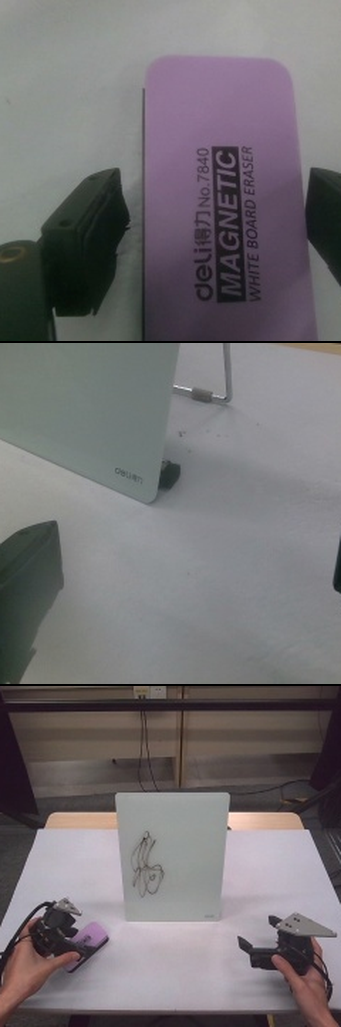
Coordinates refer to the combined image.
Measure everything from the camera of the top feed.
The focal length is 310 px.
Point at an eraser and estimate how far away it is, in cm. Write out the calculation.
Position in the image: (217, 142)
Endpoints: (144, 198), (302, 197)
Size in the image = √((302 - 144)² + (198 - 197)²) = 158 px
Actual size ≈ 4.5 cm
Depth = focal length × actual size / size in the image = 310 × 4.5 / 158 = 8.8 cm
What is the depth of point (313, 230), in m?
0.089
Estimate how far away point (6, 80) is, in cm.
12.3
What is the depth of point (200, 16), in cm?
13.6
